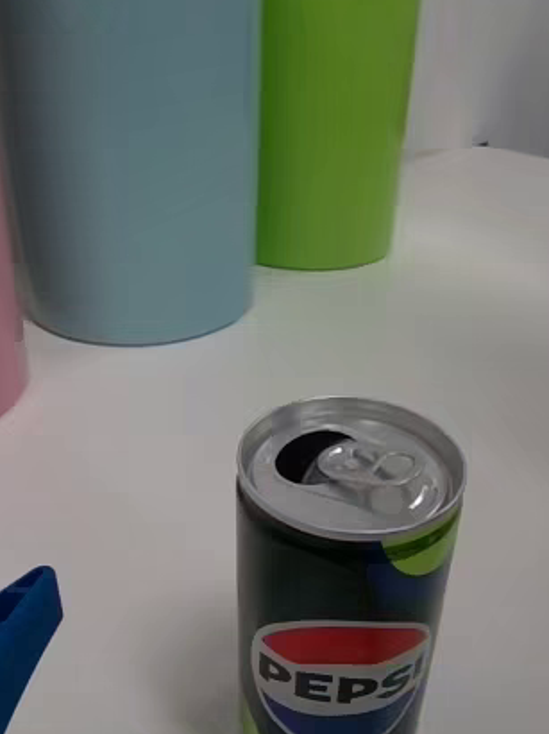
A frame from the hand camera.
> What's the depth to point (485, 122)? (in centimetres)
Close to 98.0 cm.
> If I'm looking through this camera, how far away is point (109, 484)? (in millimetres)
I'd say 313 mm.
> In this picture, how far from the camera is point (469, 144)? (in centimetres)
97.0 cm from the camera.
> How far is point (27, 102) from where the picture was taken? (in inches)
Somewhere near 14.4 in.
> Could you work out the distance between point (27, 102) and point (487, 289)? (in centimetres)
They're about 33.2 cm apart.
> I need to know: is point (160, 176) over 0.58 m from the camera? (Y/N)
N.
